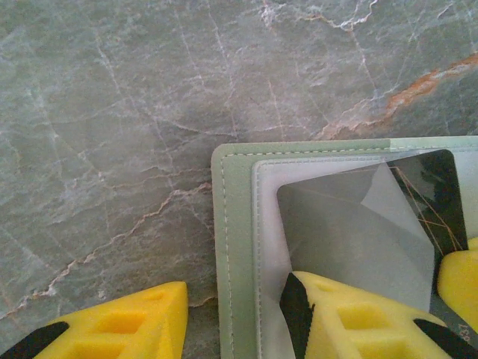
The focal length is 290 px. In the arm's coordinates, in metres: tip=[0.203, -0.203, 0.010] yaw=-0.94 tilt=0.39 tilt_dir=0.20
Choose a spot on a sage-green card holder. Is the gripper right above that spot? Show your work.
Sage-green card holder: pixel (235, 225)
Spot straight below the gripper: (239, 288)
Error right in the image ≈ 0.000 m
Error up in the image ≈ 0.020 m
Image right, in the arm's axes = (cos(yaw), sin(yaw)) = (cos(-0.94), sin(-0.94)) = (0.590, -0.808)
Image up, in the arm's axes = (-sin(yaw), cos(yaw)) = (0.808, 0.590)
Move = error right · image right + error up · image up = 0.000 · (0.590, -0.808) + 0.020 · (0.808, 0.590) = (0.016, 0.012) m
Target = tip + move = (0.203, -0.203) + (0.016, 0.012) = (0.219, -0.191) m
Length of the move = √(0.016² + 0.012²) = 0.02000 m
Lined up (within 0.02 m)? 0.02000 ≥ 0.02, so no
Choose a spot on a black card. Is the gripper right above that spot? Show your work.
Black card: pixel (441, 194)
Spot straight below the gripper: (239, 288)
Error right in the image ≈ 0.062 m
Error up in the image ≈ 0.029 m
Image right, in the arm's axes = (cos(yaw), sin(yaw)) = (cos(-0.94), sin(-0.94)) = (0.590, -0.808)
Image up, in the arm's axes = (-sin(yaw), cos(yaw)) = (0.808, 0.590)
Move = error right · image right + error up · image up = 0.062 · (0.590, -0.808) + 0.029 · (0.808, 0.590) = (0.060, -0.033) m
Target = tip + move = (0.203, -0.203) + (0.060, -0.033) = (0.263, -0.236) m
Length of the move = √(0.060² + (-0.033)²) = 0.068 m
Lined up (within 0.02 m)? 0.068 ≥ 0.02, so no
